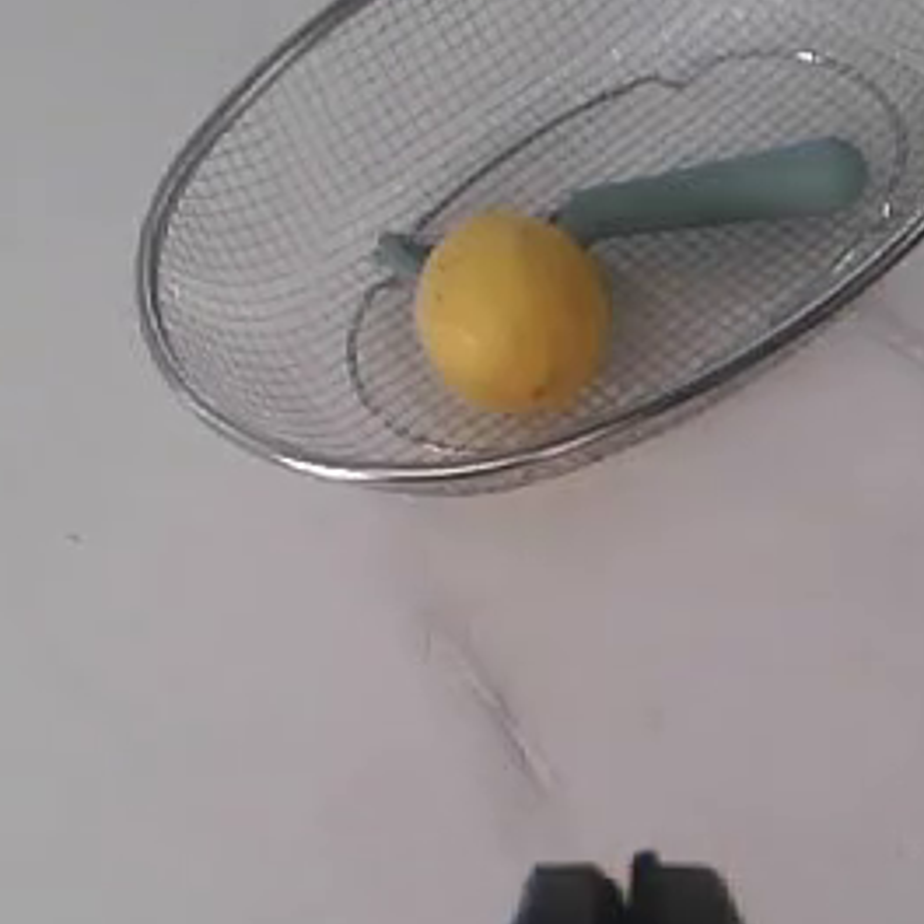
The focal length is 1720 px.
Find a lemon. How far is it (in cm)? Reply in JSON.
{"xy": [516, 309], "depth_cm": 49.9}
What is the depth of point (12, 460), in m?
0.57
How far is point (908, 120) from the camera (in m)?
0.58
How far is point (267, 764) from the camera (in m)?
0.49
